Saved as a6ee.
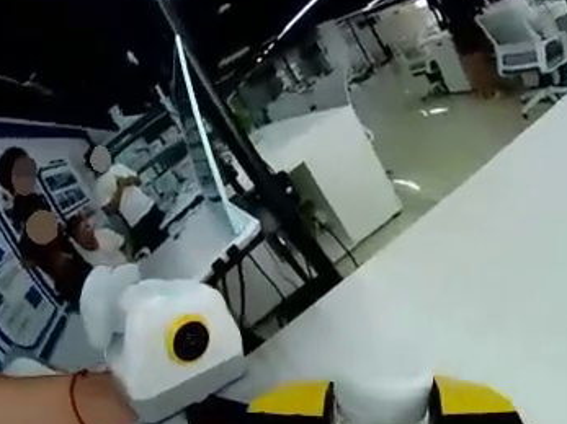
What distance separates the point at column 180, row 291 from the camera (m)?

0.17 metres

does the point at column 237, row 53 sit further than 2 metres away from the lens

Yes

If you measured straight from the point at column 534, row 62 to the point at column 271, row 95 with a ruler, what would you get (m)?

3.77 metres

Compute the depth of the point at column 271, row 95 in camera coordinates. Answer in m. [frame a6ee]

4.99 metres

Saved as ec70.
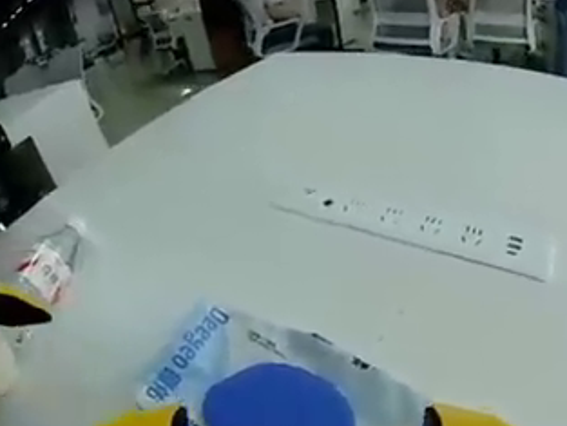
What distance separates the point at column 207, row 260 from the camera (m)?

0.37 metres

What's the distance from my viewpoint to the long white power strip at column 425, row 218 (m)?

0.36 metres

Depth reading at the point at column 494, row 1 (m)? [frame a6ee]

1.90 metres

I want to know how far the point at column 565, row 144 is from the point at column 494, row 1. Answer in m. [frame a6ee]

2.38 metres

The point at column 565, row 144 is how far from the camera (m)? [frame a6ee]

0.41 metres

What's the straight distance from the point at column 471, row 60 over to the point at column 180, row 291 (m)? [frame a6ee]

3.58 metres

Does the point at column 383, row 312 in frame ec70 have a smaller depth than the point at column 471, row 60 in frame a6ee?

Yes

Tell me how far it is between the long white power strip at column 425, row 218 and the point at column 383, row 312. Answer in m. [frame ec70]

0.12 metres

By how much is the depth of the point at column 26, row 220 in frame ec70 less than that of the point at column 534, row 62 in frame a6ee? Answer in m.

1.27 metres

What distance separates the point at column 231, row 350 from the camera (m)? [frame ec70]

0.27 metres

